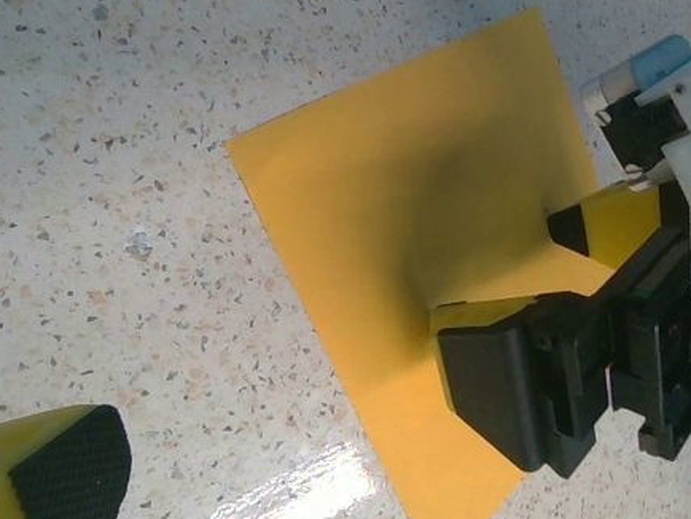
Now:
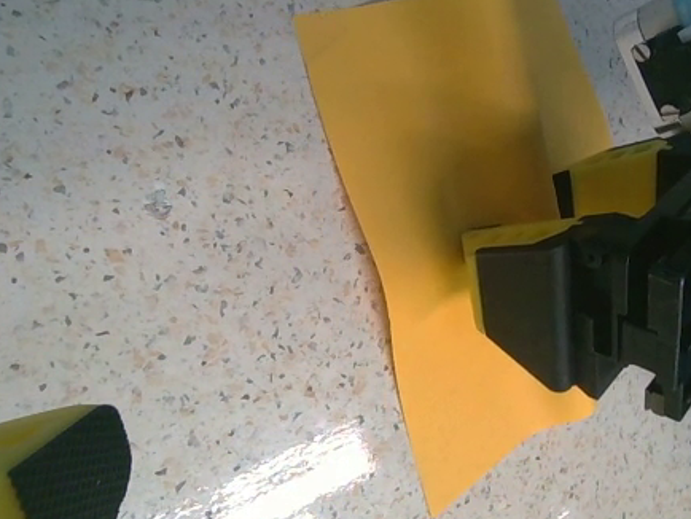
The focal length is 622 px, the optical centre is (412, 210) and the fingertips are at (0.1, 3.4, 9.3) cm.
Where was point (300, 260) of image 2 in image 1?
[278, 294]
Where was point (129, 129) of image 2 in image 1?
[110, 176]
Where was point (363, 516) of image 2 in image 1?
out of view
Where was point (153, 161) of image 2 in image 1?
[134, 205]
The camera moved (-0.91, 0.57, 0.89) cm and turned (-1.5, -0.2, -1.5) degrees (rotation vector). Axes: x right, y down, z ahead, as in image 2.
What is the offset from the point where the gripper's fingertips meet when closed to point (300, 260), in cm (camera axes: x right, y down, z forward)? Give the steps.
Match in image 1: (278, 294)
Lens distortion: small
With the camera's turn undone = (278, 294) rotated by (1.5, 0.2, 1.5) degrees = (279, 274)
Disparity in x = 279 − 300 = -21 px
Pixels from centre = 279 − 412 = -133 px
Depth = (focal length × move right − pixels from centre × move ahead) ÷ disparity = (622 × (-0.91) − (-133) × 0.89) ÷ (-21) = (-566.02 − (-118.37)) ÷ (-21) = -447.65 ÷ (-21) = 21.3 cm
Right of the camera = (x − centre x) × depth ÷ focal length = (300 − 412) × 21.3 ÷ 622 = -3.8 cm
Down from the camera = (y − centre y) × depth ÷ focal length = (260 − 210) × 21.3 ÷ 622 = 1.7 cm
Offset = (right, down, depth) − fingertips = (-3.8, 1.7, 21.3) − (0.1, 3.4, 9.3) = (-3.9, -1.7, 12.0) cm
Would closing now pinch that exact spot? no
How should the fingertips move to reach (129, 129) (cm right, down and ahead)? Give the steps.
Match in image 1: (110, 176)
Lens distortion: small
With the camera's turn undone = (110, 176) rotated by (1.5, 0.2, 1.5) degrees = (113, 152)
Disparity in y = 152 − 129 = 23 px
Pixels from centre = 152 − 210 = -58 px
Depth = (focal length × move down − pixels from centre × move ahead) ÷ disparity = (622 × 0.57 − (-58) × 0.89) ÷ 23 = (354.54 − (-51.62)) ÷ 23 = 406.16 ÷ 23 = 17.7 cm
Right of the camera = (x − centre x) × depth ÷ focal length = (129 − 412) × 17.7 ÷ 622 = -8.1 cm
Down from the camera = (y − centre y) × depth ÷ focal length = (129 − 210) × 17.7 ÷ 622 = -2.3 cm
Offset = (right, down, depth) − fingertips = (-8.1, -2.3, 17.7) − (0.1, 3.4, 9.3) = (-8.2, -5.7, 8.4) cm
Would closing now pinch that exact spot? no
